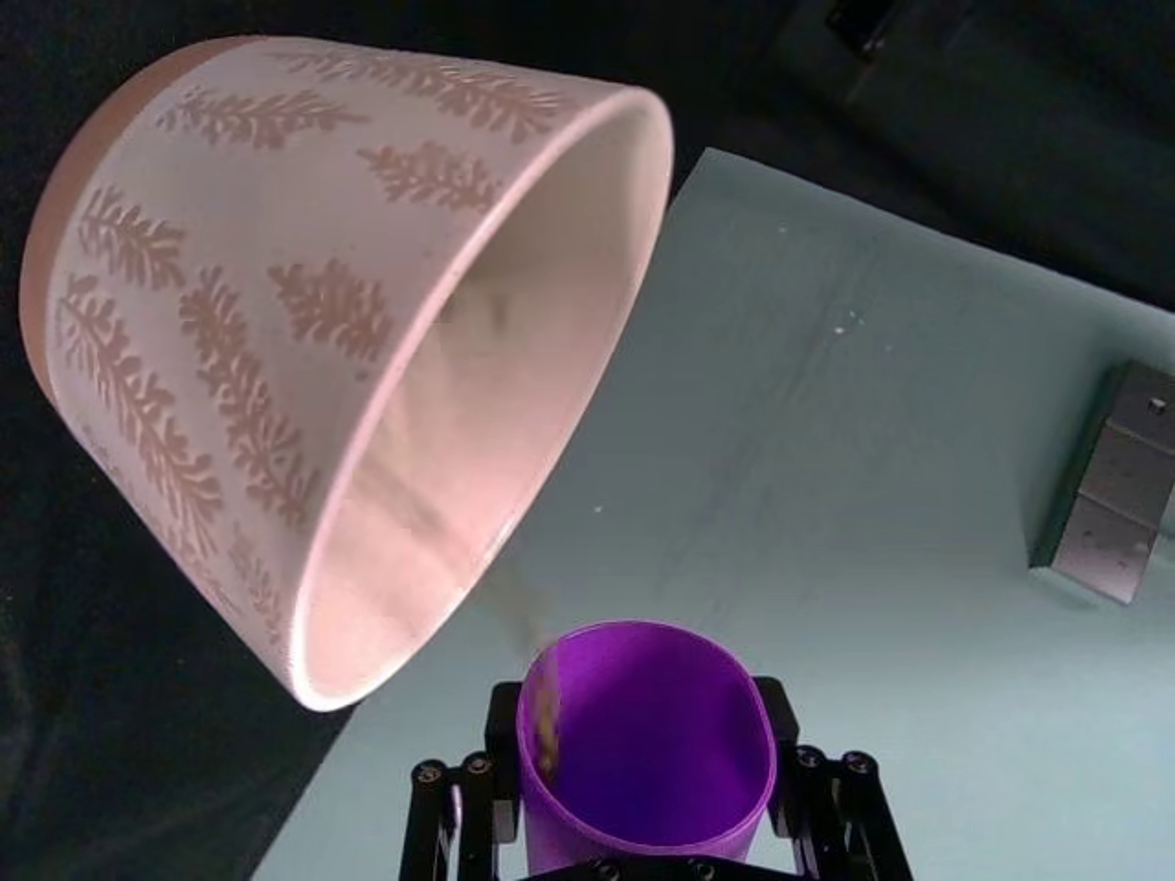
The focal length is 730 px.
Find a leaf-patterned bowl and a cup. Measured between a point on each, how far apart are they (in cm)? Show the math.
Leaf-patterned bowl: pixel (278, 349), depth ≈ 9.4 cm
Cup: pixel (643, 744), depth ≈ 16.4 cm
Offset across the image ≈ 9.7 cm
Depth offset = 16.4 - 9.4 = 7.0 cm
Total distance = √(offset across the image² + depth offset²) = √(9.7² + 7.0²) = 12.0 cm
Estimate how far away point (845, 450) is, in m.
0.796
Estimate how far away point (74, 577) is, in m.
0.173
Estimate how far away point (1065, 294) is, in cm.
84.1
